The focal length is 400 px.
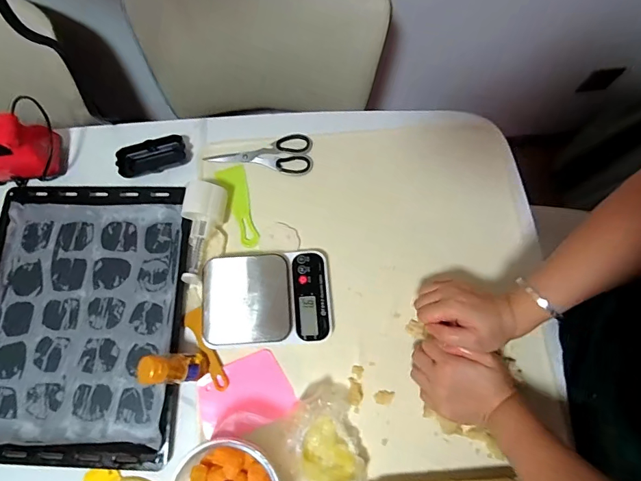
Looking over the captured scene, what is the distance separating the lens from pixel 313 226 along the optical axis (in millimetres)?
613

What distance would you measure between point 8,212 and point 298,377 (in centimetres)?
51.9

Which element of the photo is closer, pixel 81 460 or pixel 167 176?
pixel 81 460

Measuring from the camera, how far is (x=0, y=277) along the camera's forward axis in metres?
0.569

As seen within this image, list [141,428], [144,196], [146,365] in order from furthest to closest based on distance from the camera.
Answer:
1. [144,196]
2. [141,428]
3. [146,365]

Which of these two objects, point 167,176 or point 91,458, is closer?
point 91,458

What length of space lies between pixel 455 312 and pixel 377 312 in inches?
5.04

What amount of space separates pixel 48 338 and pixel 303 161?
467 mm

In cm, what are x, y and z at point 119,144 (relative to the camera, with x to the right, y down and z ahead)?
(-34.2, -16.3, 64.7)

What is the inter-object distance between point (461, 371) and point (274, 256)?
0.276 m

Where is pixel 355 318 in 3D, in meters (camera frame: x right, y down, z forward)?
(0.048, 0.111, 0.577)

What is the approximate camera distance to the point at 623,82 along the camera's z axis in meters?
1.169

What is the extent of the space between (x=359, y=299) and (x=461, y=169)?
0.885 ft

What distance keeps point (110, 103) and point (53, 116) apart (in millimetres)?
206

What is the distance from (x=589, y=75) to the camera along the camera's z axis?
1163 mm

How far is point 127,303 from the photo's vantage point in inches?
22.30

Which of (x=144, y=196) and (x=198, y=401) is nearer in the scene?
(x=198, y=401)

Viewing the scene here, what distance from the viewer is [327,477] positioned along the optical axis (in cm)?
49.4

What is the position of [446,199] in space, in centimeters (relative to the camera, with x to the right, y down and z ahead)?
(19.4, -6.4, 64.4)

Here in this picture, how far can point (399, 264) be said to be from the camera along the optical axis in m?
0.609

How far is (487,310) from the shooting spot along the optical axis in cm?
47.4

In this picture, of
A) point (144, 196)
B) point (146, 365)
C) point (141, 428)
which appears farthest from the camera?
point (144, 196)

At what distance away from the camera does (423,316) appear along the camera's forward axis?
499 mm
